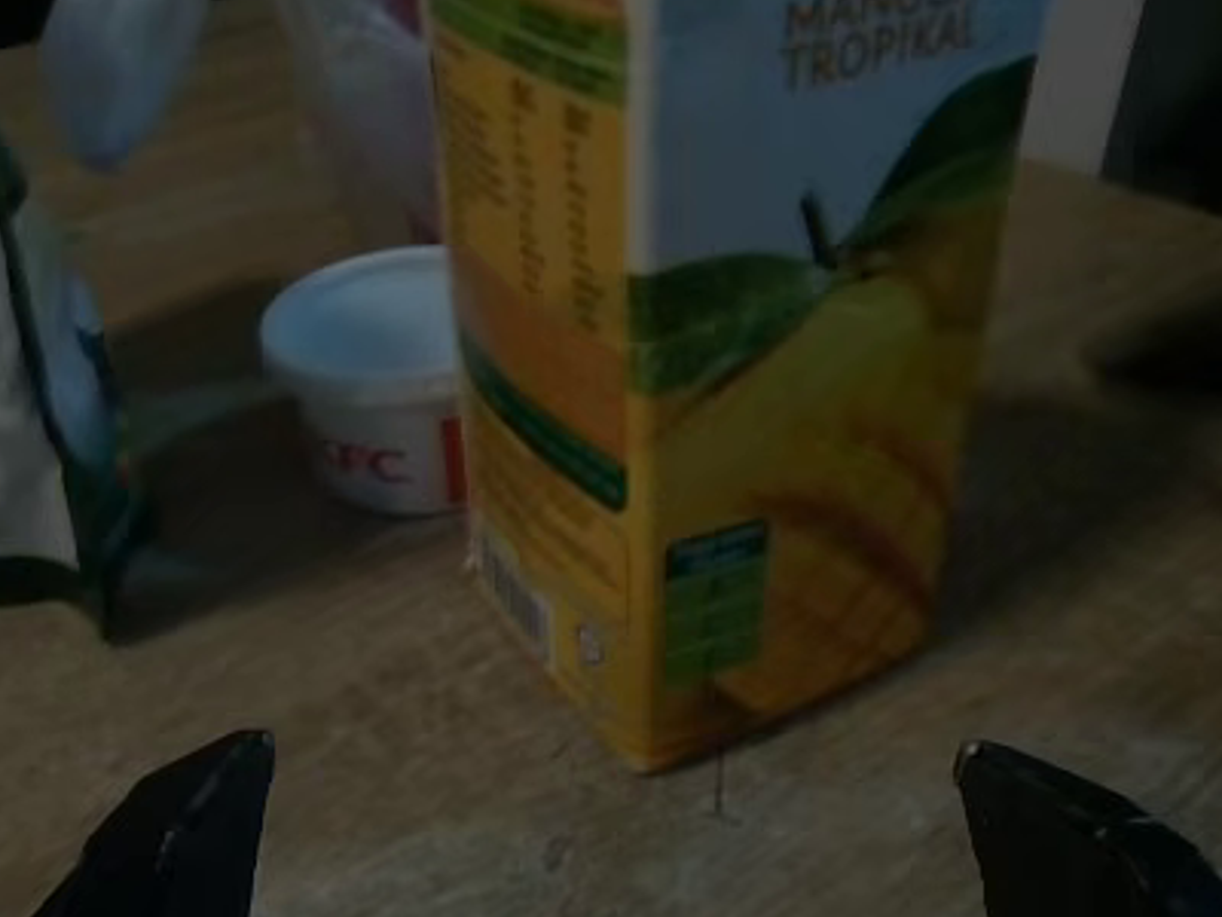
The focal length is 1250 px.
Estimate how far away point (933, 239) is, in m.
0.200
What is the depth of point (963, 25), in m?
0.180
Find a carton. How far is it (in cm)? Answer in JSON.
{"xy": [734, 81], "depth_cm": 17.0}
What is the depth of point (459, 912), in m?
0.225
